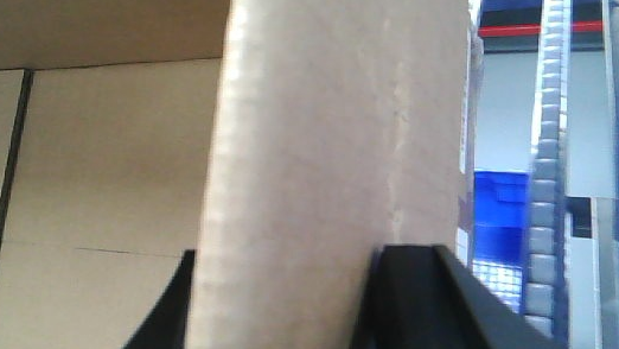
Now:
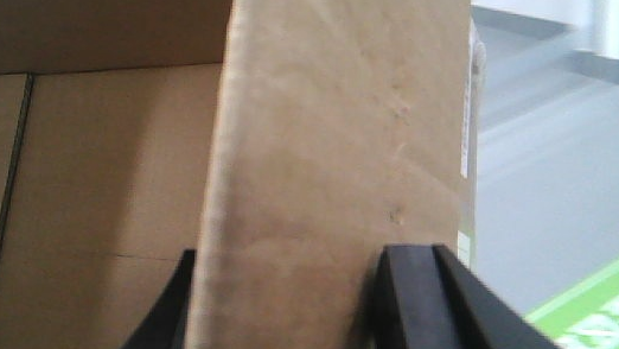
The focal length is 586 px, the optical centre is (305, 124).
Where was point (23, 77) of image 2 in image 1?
[20, 73]
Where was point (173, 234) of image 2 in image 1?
[172, 231]
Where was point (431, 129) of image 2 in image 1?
[429, 128]
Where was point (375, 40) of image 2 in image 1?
[371, 38]
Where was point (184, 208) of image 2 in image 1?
[184, 207]
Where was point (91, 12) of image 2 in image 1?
[91, 10]
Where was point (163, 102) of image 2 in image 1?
[163, 101]
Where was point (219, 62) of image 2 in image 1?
[215, 59]
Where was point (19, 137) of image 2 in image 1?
[20, 135]
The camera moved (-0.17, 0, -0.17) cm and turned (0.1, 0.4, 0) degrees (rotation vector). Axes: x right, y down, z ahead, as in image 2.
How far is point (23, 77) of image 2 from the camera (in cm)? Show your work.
Match in image 1: (20, 73)
Lens distortion: small
Corrected for the turn = (20, 73) rotated by (-0.1, -0.4, 0) degrees = (15, 74)
Parallax in x = 15 - 23 = -8 px, too small to triangulate
Depth ≈ 41.8 cm
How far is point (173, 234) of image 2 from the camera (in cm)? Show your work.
Match in image 1: (172, 231)
Lens distortion: small
Corrected for the turn = (172, 231) rotated by (-0.1, -0.4, 0) degrees = (168, 232)
Parallax in x = 168 - 173 = -5 px, too small to triangulate
Depth ≈ 36.0 cm
